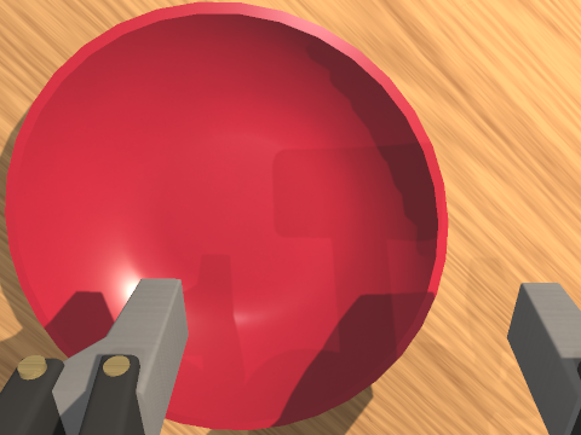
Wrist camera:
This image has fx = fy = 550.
camera to the bowl near (233, 207) distance pls
Estimated at 193 mm.
Can you estimate how far the point at (558, 109) is from the bowl near (233, 207)?
I'd say 115 mm.
is the camera less than 380 mm away from the point at (362, 70)
yes
I need to know which of the point at (431, 363) and the point at (11, 239) is farther from the camera.
The point at (431, 363) is deeper.
I'd like to know the distance between the point at (431, 363) and the point at (258, 3).
Just about 142 mm.
